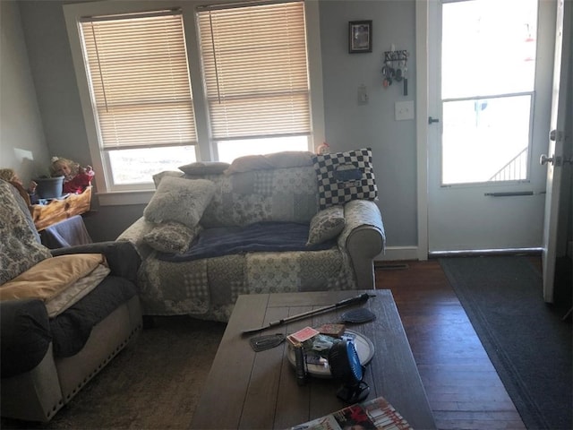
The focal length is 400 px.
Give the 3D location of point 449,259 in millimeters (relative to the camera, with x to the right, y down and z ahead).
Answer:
(1286, 349, 3111)

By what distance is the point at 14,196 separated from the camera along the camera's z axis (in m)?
2.17

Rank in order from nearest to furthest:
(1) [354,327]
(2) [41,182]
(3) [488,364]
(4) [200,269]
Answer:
1. (1) [354,327]
2. (3) [488,364]
3. (4) [200,269]
4. (2) [41,182]

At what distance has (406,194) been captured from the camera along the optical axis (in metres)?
3.12

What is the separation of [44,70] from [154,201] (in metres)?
1.61

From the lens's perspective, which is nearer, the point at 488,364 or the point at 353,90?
the point at 488,364

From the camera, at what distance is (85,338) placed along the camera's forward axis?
5.68 ft

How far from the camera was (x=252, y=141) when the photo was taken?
127 inches

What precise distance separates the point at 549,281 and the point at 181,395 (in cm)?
208

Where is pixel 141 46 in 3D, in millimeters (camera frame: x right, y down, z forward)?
(-1126, -1314, 3078)

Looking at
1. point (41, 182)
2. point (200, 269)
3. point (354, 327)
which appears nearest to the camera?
point (354, 327)

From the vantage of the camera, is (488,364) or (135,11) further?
(135,11)

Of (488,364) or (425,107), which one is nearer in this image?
(488,364)

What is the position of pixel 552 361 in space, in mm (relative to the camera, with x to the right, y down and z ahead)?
(1228, 675, 1822)

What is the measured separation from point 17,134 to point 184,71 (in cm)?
135

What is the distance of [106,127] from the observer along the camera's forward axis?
128 inches

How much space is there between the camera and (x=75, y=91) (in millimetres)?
3180

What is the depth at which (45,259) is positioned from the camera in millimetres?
2066

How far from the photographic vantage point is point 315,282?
2170mm

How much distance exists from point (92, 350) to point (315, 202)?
5.17 ft

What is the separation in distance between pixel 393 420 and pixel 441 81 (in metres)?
2.66

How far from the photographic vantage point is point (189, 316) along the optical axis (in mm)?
2504

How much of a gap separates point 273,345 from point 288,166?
65.0 inches
